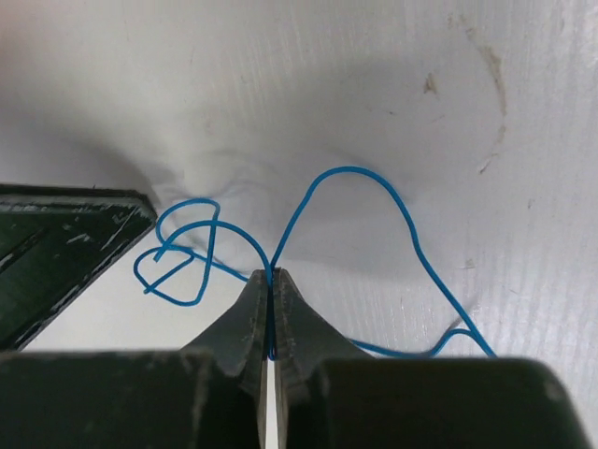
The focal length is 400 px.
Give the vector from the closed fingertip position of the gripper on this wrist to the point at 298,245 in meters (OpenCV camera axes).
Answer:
(0.011, -0.009, 0.009)

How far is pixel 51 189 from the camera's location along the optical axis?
0.451ft

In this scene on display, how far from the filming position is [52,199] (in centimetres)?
12.8

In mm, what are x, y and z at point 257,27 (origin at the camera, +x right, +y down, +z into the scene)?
(-13, -61, 124)

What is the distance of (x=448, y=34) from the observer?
0.109 m

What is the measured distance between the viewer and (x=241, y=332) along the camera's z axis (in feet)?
0.282

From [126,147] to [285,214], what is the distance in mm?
74

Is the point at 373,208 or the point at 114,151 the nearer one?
the point at 373,208

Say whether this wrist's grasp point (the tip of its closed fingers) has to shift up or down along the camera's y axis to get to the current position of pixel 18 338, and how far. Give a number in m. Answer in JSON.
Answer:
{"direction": "down", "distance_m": 0.022}

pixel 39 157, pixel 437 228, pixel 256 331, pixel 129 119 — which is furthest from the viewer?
pixel 39 157

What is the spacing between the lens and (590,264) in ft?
0.408

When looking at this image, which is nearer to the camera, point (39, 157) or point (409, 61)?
point (409, 61)

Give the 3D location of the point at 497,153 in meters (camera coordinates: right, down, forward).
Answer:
(0.056, -0.020, 0.118)

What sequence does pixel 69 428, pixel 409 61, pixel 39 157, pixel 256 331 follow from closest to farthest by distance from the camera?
pixel 69 428
pixel 256 331
pixel 409 61
pixel 39 157

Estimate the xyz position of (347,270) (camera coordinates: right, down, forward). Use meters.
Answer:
(0.018, 0.017, 0.156)

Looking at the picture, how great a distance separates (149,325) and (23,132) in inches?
4.64

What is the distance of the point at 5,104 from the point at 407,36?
0.180m

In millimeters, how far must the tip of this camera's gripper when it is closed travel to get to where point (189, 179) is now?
50

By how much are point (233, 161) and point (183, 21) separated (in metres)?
0.049

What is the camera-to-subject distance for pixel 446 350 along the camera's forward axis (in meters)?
0.158

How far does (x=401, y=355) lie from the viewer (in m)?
0.166

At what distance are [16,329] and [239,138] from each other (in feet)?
0.329

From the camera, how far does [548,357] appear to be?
144 millimetres

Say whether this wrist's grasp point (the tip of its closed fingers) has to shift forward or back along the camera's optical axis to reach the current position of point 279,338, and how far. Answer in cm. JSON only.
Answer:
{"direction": "back", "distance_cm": 6.4}

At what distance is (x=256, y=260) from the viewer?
0.555ft

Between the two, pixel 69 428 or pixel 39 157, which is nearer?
pixel 69 428

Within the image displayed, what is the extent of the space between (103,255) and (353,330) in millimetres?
103
